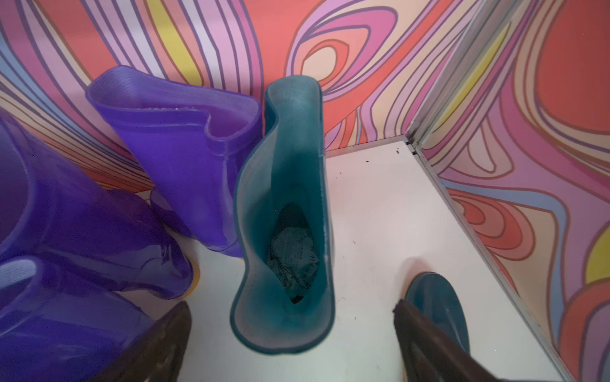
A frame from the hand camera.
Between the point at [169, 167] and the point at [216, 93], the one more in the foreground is the point at [216, 93].
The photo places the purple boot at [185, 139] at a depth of 0.176 metres.
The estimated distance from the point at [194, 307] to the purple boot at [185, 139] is 0.273 metres.
